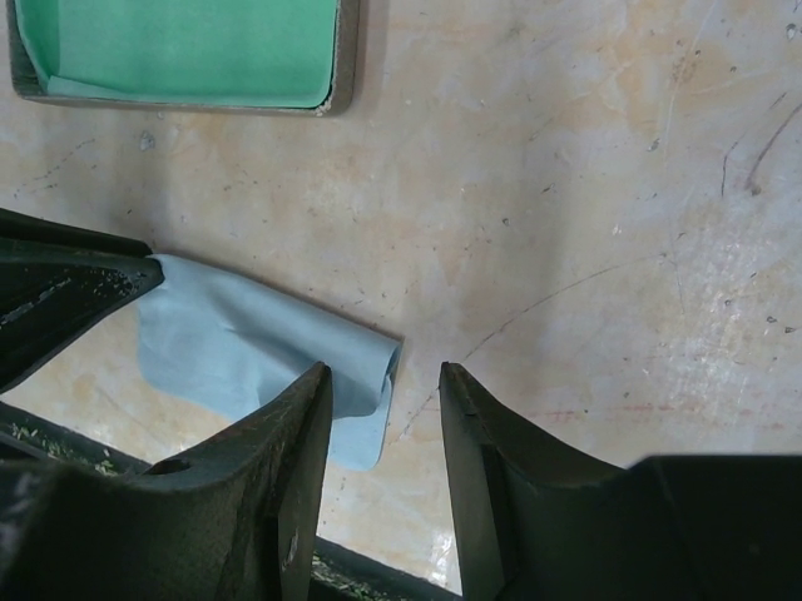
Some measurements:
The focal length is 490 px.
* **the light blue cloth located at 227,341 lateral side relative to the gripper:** left
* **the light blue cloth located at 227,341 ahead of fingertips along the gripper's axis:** 4.8 cm
